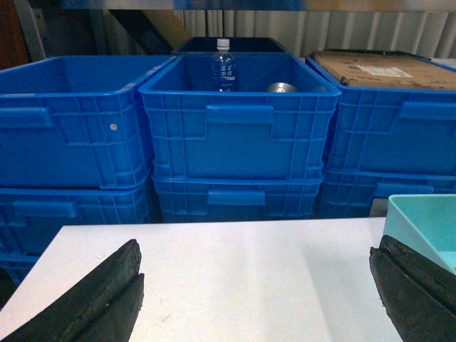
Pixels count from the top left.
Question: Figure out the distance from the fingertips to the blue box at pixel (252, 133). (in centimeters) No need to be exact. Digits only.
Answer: 38

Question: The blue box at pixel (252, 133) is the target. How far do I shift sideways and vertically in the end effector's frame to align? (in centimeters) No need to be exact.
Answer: right: 2, down: 11

